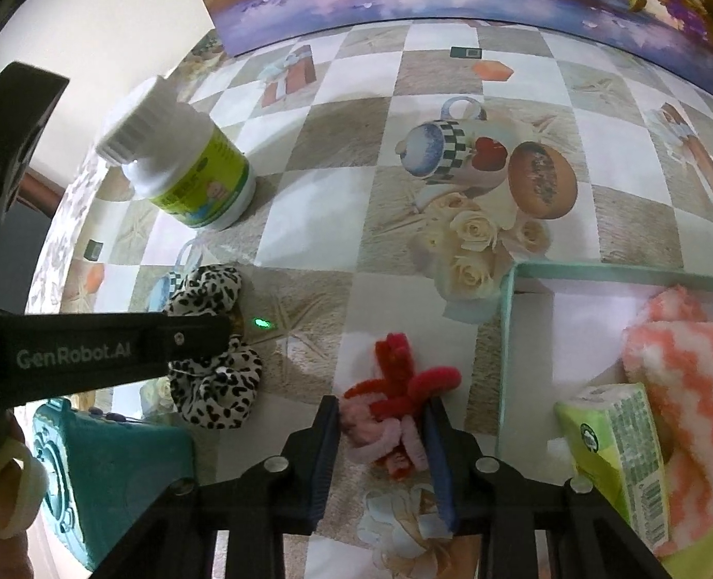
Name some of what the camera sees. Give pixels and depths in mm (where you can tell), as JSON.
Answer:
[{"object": "teal pouch", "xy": [112, 473]}, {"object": "coral-and-white zigzag cloth", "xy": [697, 370]}, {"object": "floral painting", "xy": [475, 3]}, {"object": "mint-green box", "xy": [505, 349], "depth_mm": 96}, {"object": "green tissue pack", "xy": [625, 453], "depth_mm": 57}]

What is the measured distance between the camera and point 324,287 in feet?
0.52

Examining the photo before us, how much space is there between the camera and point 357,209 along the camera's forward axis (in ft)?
0.55

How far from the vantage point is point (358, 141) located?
0.18m

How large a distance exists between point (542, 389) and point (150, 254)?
0.886ft

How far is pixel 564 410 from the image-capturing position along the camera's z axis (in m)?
0.09

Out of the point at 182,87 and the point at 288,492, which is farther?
the point at 182,87

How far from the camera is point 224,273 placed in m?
0.16

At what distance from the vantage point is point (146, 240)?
221 mm

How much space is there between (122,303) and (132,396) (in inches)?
3.03

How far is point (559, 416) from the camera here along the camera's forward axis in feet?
0.33

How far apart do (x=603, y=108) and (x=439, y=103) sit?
118 mm

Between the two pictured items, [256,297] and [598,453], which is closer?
[598,453]

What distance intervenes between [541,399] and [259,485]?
110 mm

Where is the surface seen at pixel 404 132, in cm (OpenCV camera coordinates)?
(2.8, -9.6, 17.5)

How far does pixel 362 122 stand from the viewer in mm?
188

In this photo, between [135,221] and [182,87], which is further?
[182,87]

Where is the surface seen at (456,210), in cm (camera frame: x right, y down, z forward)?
(4.9, -4.0, 15.0)
